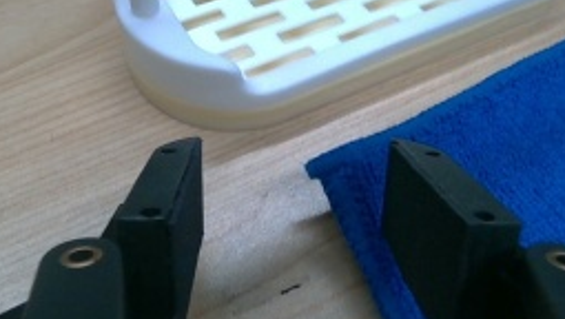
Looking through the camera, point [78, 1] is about 16.1 cm away.
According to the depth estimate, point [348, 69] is 13.7 cm from the camera.
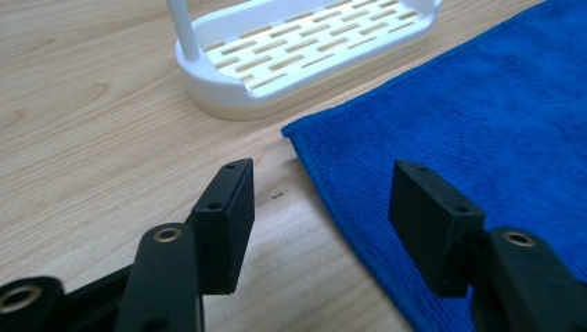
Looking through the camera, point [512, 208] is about 12.5 cm away.
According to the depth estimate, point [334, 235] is 12.3 cm from the camera.
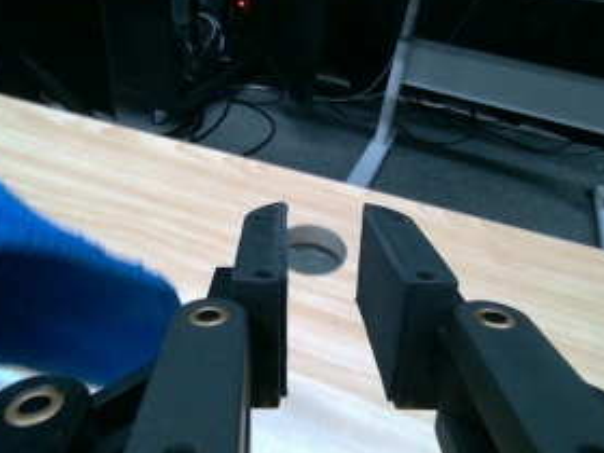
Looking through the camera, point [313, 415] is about 23.3 cm away.
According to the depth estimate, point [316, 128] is 172.7 cm from the camera.
